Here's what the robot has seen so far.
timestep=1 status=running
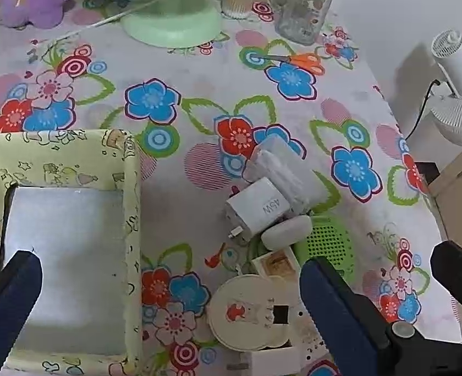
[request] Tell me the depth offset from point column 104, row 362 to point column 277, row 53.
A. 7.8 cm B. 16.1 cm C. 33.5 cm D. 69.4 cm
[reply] C
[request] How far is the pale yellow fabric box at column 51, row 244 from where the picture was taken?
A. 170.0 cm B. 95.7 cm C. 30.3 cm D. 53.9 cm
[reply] C
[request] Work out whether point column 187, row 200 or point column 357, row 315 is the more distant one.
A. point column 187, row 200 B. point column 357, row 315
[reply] A
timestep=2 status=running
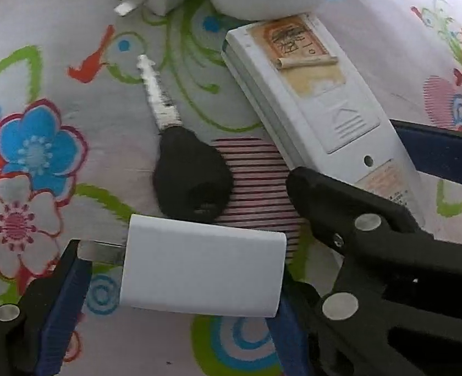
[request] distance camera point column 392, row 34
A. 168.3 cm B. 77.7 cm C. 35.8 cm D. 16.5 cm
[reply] D
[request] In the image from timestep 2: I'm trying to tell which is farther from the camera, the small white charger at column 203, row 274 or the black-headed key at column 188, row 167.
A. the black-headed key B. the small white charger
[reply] A
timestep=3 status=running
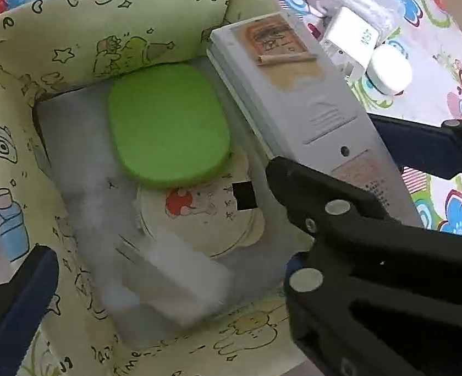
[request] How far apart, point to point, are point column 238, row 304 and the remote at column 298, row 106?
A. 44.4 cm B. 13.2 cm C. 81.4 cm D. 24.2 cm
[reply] B
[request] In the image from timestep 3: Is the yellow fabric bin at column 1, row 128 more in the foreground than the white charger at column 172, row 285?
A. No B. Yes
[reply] B
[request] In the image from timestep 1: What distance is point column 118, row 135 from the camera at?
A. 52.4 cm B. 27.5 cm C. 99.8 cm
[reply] B
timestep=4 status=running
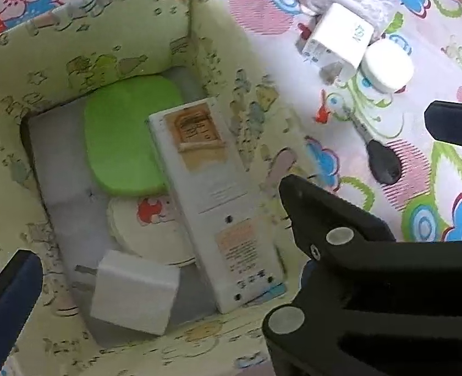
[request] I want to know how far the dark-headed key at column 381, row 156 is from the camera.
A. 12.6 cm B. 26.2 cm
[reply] B
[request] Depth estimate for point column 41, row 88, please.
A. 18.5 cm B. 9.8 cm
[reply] A
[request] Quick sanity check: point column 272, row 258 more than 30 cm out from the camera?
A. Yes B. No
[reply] B
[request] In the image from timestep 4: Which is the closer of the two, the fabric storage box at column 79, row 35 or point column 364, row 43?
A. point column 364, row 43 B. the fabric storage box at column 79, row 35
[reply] B
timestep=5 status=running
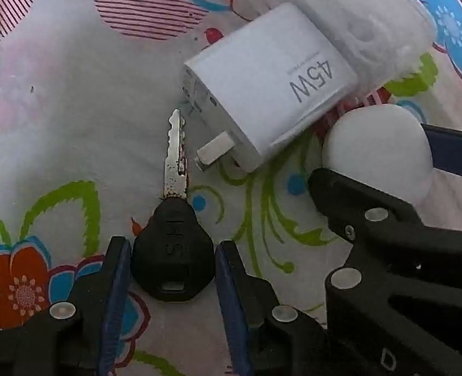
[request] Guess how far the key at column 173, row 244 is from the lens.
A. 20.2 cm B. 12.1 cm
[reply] B
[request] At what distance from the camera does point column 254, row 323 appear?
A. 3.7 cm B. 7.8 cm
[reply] B
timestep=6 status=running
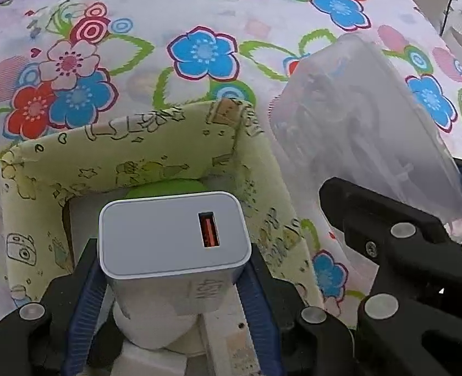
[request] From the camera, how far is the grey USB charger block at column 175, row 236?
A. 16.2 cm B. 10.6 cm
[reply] B
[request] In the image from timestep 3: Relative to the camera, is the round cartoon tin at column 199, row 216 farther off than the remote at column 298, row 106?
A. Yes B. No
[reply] A
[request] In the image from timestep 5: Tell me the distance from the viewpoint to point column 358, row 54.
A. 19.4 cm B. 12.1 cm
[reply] B
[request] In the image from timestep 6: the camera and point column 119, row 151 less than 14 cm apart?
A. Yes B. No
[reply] B
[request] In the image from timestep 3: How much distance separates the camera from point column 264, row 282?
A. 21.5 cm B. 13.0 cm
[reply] A
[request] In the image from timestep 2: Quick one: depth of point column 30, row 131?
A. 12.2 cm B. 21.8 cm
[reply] A
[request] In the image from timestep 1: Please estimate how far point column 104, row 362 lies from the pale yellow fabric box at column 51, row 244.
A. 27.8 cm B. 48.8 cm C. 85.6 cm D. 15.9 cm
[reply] D
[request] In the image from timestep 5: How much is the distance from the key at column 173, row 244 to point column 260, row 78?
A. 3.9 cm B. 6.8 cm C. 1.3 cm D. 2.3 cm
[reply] B
